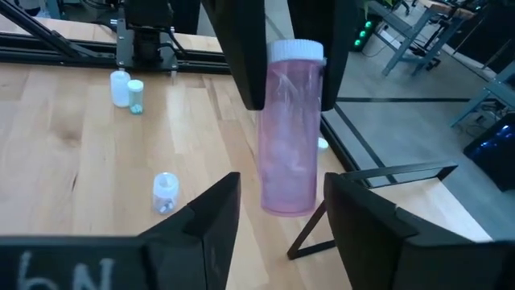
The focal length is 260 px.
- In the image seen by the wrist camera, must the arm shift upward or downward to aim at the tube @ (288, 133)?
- That's a move up.
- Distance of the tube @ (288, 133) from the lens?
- Looks like 9.2 centimetres.
